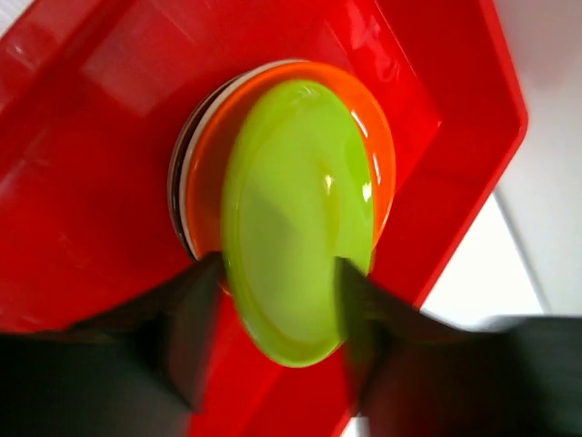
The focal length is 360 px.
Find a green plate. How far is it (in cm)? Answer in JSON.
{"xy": [297, 209], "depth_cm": 16.3}
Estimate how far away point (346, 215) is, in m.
0.183
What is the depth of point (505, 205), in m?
0.469
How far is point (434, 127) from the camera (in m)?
0.341
